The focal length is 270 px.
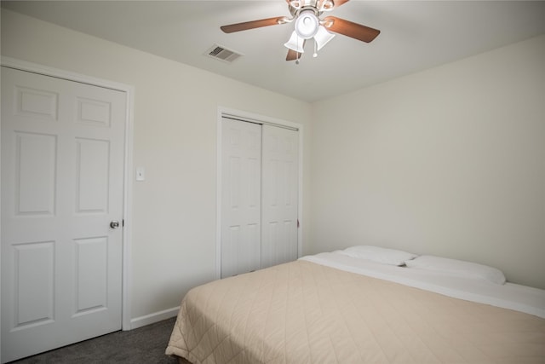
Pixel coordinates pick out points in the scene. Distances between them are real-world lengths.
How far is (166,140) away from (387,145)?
7.72 ft

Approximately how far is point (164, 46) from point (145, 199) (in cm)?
137

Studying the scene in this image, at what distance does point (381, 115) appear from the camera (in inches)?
123

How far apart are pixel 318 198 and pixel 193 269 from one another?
6.17ft

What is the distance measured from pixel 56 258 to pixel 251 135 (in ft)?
7.18

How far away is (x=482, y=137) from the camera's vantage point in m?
2.42

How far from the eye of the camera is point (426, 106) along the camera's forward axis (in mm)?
2775

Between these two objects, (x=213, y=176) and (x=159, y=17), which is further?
(x=213, y=176)

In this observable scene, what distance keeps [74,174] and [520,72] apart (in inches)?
146

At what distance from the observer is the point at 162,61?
259 centimetres

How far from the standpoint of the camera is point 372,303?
5.36ft

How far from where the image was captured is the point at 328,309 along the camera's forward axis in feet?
5.06

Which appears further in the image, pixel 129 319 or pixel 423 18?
pixel 129 319

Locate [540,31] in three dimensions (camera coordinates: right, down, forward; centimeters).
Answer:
(207, -116, 211)

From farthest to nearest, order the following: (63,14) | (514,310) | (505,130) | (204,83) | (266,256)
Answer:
(266,256) > (204,83) > (505,130) > (63,14) > (514,310)

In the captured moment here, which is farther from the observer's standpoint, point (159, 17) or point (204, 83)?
point (204, 83)

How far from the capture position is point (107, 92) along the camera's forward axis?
2299 millimetres

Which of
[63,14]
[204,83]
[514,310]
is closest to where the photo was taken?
[514,310]

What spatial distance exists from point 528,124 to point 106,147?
136 inches

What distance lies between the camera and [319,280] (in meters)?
2.03

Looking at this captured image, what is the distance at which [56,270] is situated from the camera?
6.80 feet

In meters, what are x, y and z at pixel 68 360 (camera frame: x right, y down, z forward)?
(-1.45, 1.27, 1.94)

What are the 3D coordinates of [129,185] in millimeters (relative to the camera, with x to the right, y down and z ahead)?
(-1249, 30, 2387)
